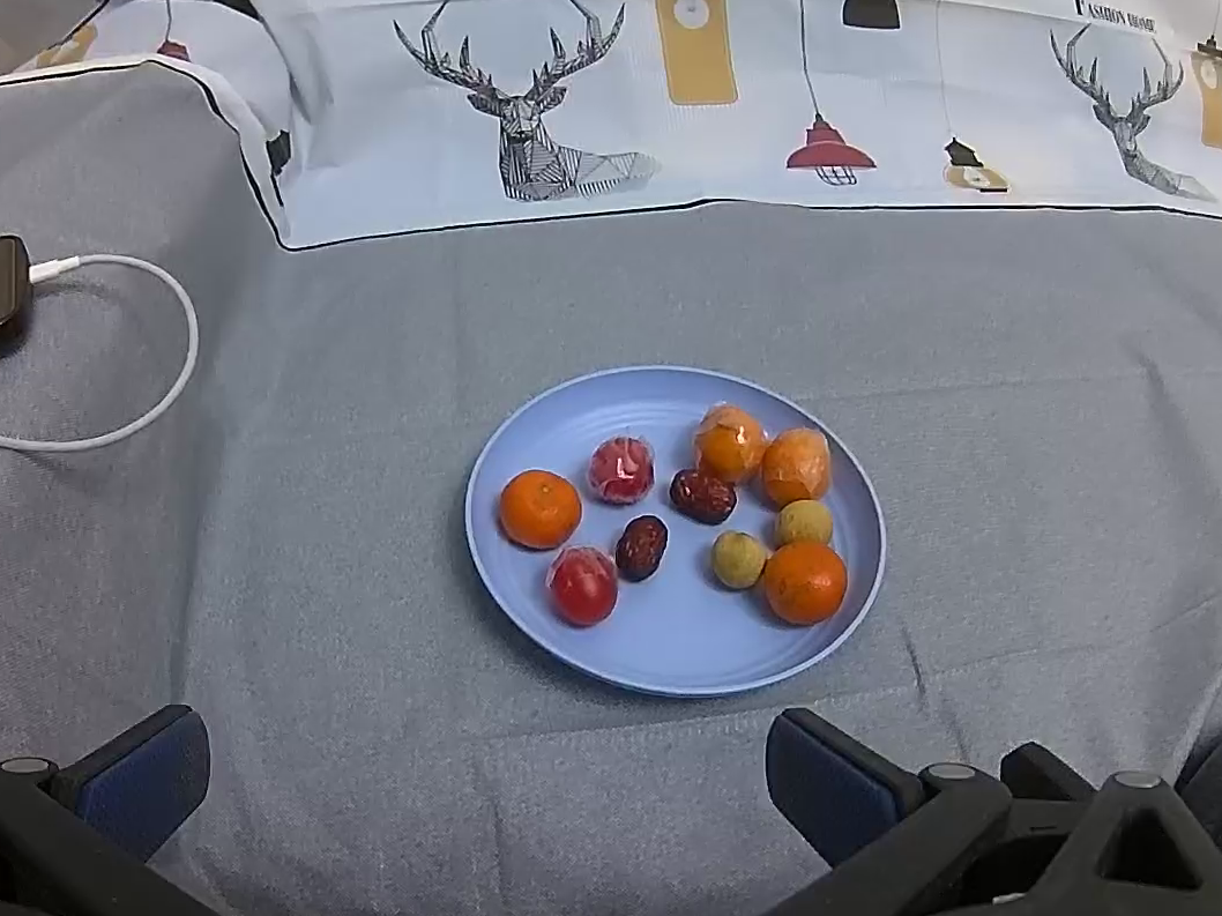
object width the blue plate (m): 0.202
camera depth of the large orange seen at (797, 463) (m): 0.403
